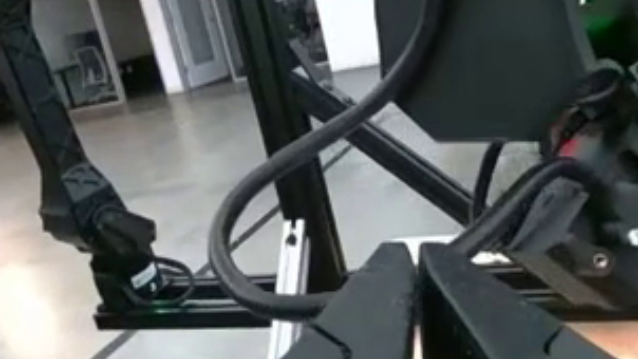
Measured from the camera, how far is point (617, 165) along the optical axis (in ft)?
0.695

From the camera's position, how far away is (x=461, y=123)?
7.57 inches

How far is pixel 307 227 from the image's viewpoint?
0.601 meters

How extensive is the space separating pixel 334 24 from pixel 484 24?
515.0 centimetres

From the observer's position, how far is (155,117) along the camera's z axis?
519.4 cm

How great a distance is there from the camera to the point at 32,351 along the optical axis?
268.5cm

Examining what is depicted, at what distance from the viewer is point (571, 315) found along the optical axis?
0.541m

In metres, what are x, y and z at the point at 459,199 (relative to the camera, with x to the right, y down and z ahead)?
(0.113, 0.016, 0.542)

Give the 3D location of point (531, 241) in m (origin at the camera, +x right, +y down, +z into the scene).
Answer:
(0.065, 0.019, 0.208)

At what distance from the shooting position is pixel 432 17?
0.604ft

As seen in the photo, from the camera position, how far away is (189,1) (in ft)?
16.843

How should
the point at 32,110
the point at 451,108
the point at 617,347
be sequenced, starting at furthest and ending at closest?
1. the point at 32,110
2. the point at 617,347
3. the point at 451,108

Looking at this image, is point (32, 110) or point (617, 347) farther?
point (32, 110)

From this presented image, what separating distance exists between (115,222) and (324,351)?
651mm

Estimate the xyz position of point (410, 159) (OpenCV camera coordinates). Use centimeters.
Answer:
(7.5, -1.7, 55.0)

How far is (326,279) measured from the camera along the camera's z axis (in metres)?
0.615

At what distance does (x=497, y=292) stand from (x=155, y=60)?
5345 millimetres

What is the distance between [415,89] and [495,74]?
0.026 m

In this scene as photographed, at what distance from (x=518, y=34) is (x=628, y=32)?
0.068m

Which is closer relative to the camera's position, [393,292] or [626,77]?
[393,292]

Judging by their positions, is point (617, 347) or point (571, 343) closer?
point (571, 343)

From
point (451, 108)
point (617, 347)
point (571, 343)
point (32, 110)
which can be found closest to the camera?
point (571, 343)

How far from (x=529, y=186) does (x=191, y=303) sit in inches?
22.10
